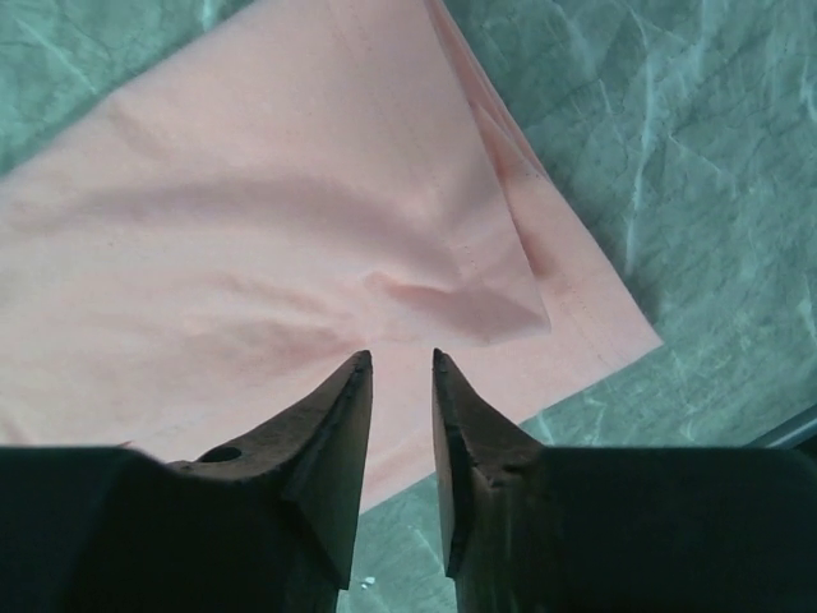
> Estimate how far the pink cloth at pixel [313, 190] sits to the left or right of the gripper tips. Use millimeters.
Left by 34 millimeters
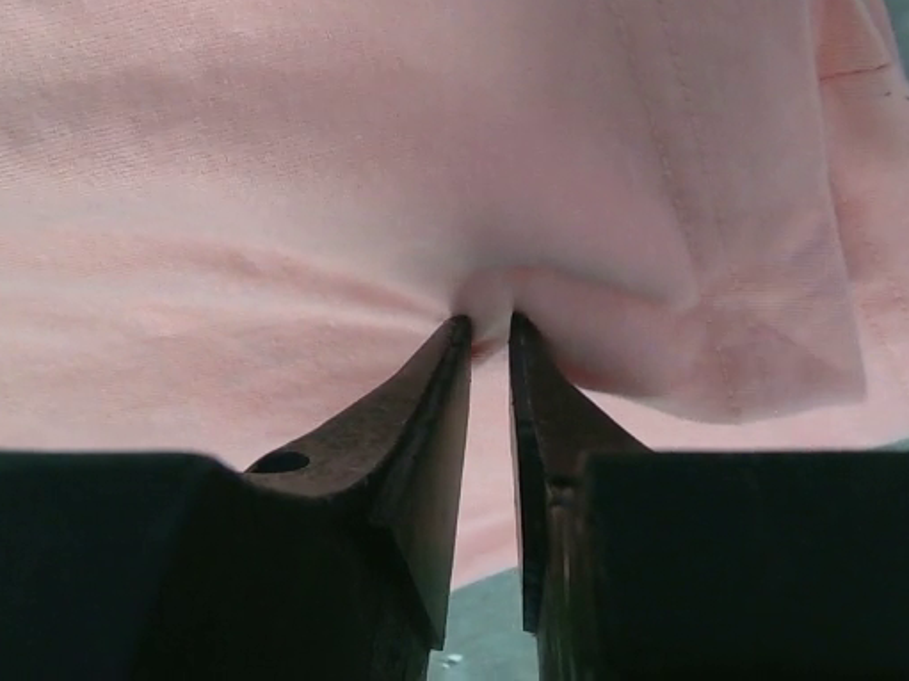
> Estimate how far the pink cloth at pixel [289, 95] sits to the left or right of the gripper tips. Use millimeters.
Left by 34 millimeters
